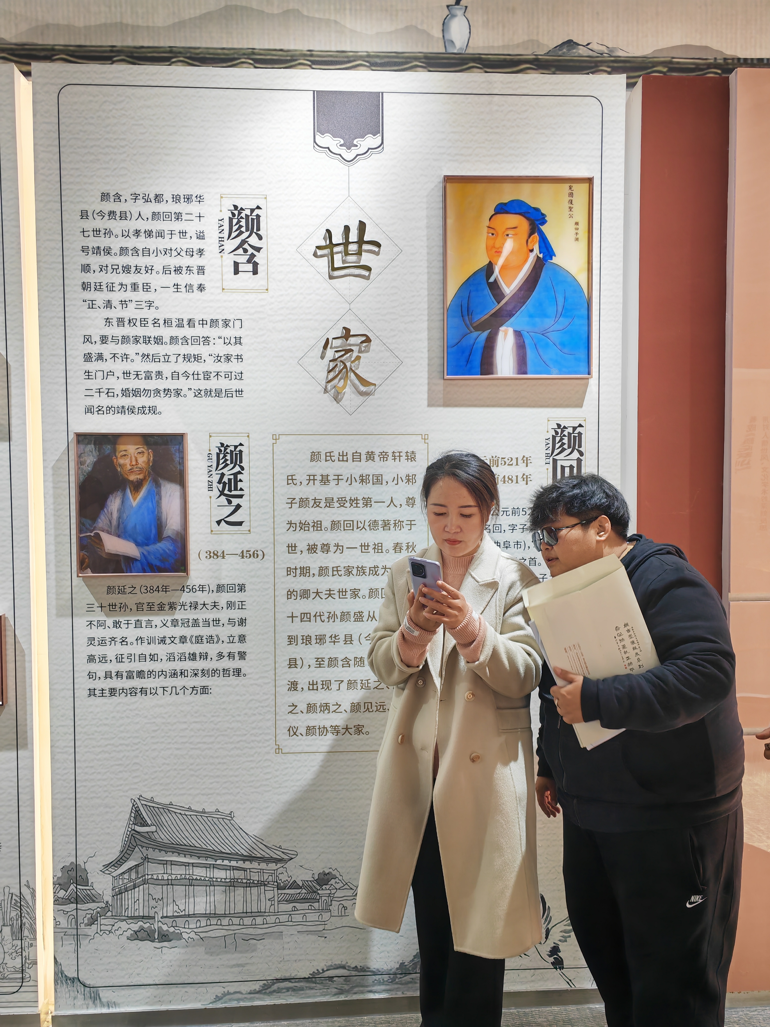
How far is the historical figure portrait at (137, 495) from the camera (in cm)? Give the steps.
Edge pixels: (130, 432), (130, 573)
Physical span ≈ 39.2 cm
Span in the image = 573 − 432 = 141 px
Focal length ≈ 800 px
Depth = focal length × physical span ÷ span in the image = 800 × 39.2 ÷ 141 = 222.4 cm
